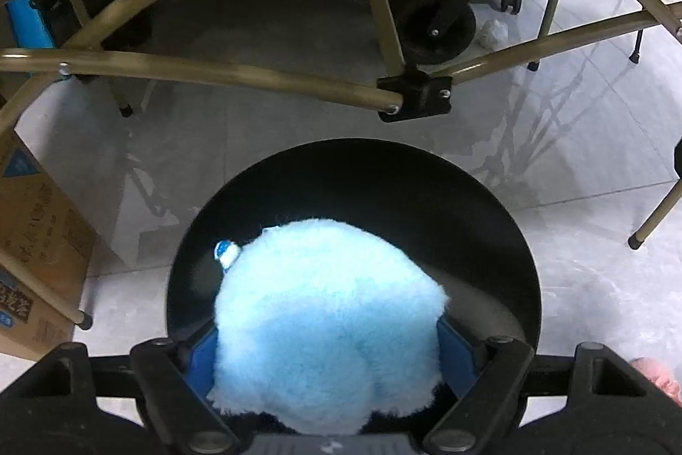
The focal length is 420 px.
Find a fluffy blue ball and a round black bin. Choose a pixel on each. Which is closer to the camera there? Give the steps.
Fluffy blue ball: pixel (325, 323), depth ≈ 12.0 cm
Round black bin: pixel (492, 235), depth ≈ 25.6 cm
Comparison: 12.0 < 25.6
Closer to the camera: fluffy blue ball
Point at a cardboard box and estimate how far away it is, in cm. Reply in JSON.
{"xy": [19, 246], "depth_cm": 38.4}
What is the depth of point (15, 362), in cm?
45.6
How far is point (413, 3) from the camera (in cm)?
64.5
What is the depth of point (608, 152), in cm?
63.3
